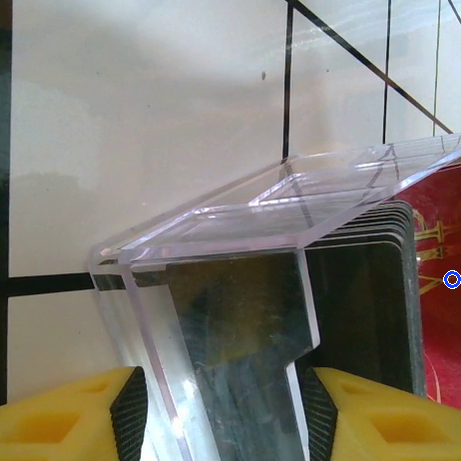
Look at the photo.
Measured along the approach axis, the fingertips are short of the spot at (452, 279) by 0.023 meters.
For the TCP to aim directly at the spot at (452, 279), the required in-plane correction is 0.062 meters to the right and 0.016 meters up.
